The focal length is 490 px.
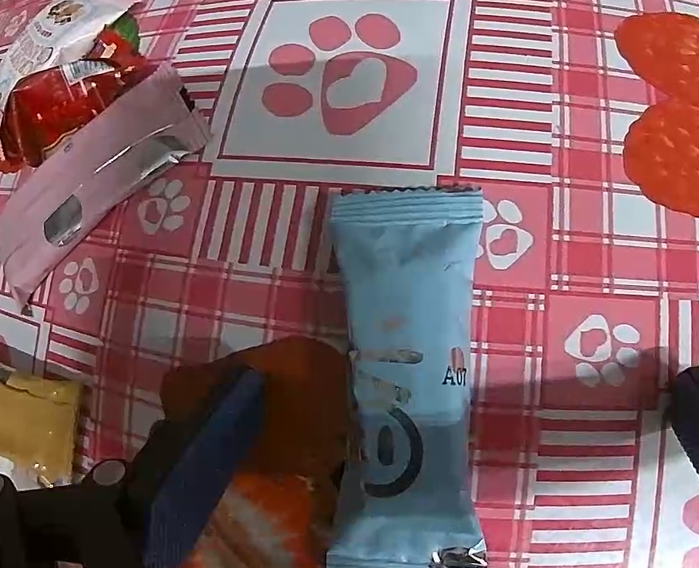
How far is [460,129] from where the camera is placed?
125 millimetres

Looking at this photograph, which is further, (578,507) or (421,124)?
(421,124)

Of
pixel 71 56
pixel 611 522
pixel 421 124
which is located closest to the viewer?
pixel 611 522

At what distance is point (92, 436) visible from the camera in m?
0.132

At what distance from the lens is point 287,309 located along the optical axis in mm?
125

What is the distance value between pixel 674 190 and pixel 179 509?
138 mm

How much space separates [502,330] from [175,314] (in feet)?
0.289

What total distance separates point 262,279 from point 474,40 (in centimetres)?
9.2

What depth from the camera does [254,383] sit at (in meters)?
0.112

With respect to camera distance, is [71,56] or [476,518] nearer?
[476,518]

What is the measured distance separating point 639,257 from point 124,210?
0.151 metres

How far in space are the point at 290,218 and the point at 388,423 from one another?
0.196ft

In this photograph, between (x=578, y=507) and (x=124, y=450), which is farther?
(x=124, y=450)

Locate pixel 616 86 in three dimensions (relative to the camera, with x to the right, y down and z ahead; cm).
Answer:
(7.5, -5.7, 11.7)

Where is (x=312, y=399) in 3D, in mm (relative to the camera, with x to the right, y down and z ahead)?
(-10, 28, 119)

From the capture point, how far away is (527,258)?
0.114m

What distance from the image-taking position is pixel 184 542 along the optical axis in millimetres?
78

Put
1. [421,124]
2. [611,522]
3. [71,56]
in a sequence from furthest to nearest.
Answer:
[71,56]
[421,124]
[611,522]

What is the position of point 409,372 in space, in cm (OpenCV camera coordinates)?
(1.2, 1.9, 10.2)

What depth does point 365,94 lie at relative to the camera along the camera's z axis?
0.438 ft

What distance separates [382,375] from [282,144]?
0.072 meters

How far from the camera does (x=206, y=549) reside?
11.8 centimetres

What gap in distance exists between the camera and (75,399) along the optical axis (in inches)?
4.95
